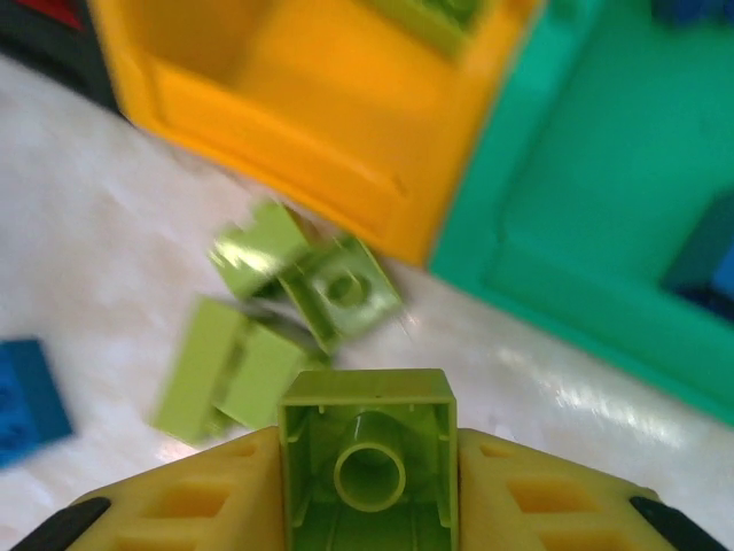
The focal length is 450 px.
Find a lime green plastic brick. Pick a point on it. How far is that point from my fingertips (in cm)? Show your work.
Where the fingertips would meet: pixel (370, 451), depth ≈ 9.3 cm
Lime green plastic brick: pixel (368, 436), depth ≈ 8.3 cm
Forward = object depth − fingertip depth = 8.3 − 9.3 = -1.0 cm
Right of the fingertips ≈ 0.0 cm
Down from the fingertips ≈ -0.6 cm
Distance = √(forward² + right² + down²) = √((-1.0)² + 0.0² + (-0.6)²) = 1.2 cm
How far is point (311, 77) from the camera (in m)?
0.181
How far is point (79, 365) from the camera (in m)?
0.194
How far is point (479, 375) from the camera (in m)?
0.163
